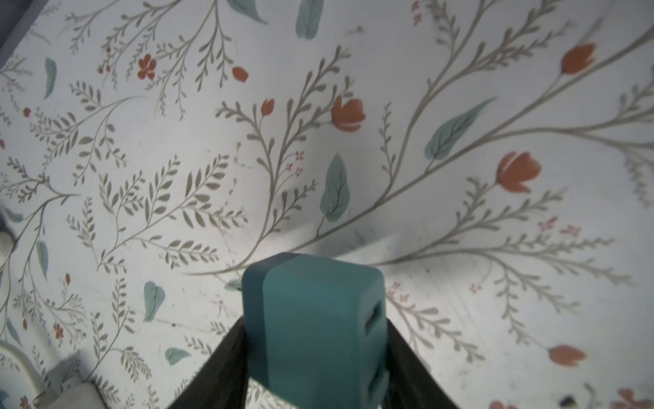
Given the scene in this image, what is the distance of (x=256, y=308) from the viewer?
77 millimetres

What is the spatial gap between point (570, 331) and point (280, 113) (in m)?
0.156

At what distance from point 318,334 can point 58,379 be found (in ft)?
0.948

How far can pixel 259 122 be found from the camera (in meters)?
0.123

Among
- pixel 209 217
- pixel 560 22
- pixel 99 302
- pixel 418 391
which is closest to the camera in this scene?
pixel 418 391

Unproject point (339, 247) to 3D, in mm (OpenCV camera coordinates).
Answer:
(12, 23, 118)

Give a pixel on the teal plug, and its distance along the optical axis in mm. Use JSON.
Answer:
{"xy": [311, 319], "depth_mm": 68}

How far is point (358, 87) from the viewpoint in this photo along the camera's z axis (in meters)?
0.107

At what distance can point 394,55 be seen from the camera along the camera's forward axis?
0.332ft

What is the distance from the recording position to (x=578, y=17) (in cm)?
8.3

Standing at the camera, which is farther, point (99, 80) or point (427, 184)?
point (99, 80)

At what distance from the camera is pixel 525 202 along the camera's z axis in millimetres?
94

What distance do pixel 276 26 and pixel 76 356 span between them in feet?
0.930

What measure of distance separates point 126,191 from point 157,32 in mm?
96

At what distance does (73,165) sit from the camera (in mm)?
168

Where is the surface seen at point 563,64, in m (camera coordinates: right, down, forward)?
(0.093, -0.047, 0.086)

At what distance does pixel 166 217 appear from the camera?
5.85 inches

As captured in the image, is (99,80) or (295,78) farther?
(99,80)
